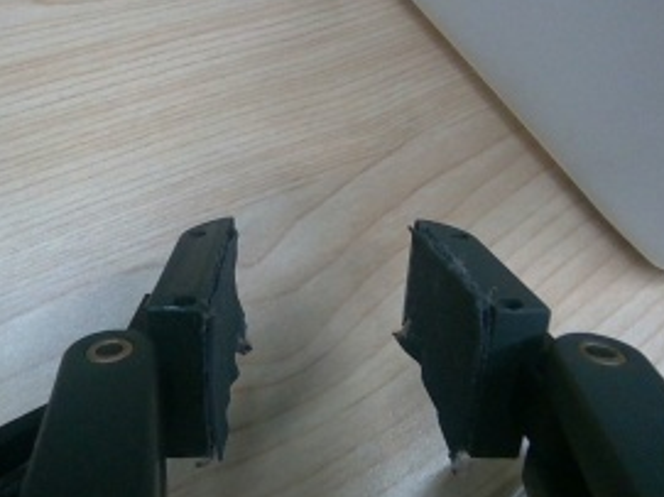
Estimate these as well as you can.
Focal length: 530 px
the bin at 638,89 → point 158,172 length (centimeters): 11.7
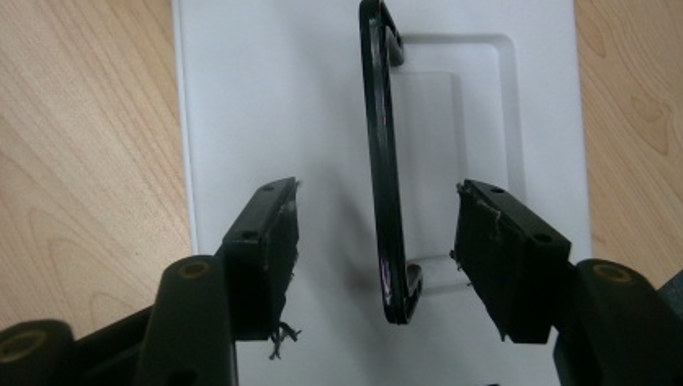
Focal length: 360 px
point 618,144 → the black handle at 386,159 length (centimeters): 16.8
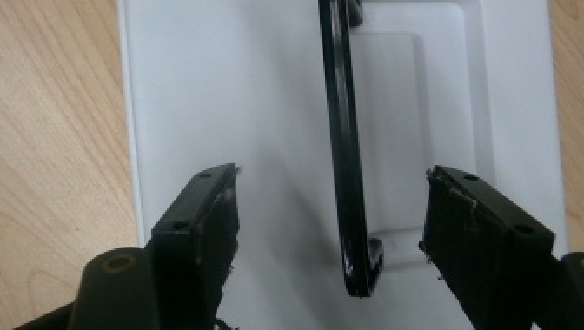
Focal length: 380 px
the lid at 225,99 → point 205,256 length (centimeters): 7.9
